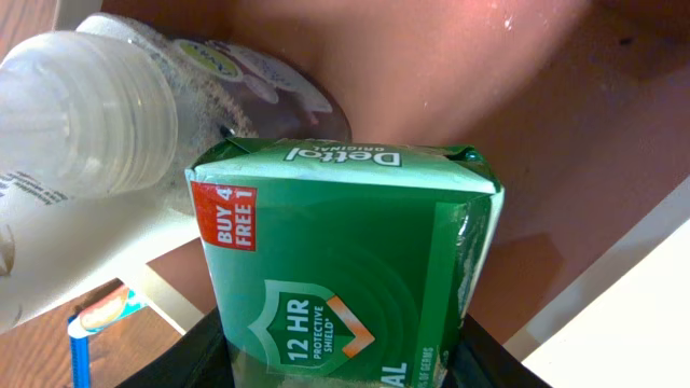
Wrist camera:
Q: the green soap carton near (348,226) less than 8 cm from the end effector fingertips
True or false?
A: True
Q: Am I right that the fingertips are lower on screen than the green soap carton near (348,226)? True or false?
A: True
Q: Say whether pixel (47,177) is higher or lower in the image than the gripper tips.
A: Higher
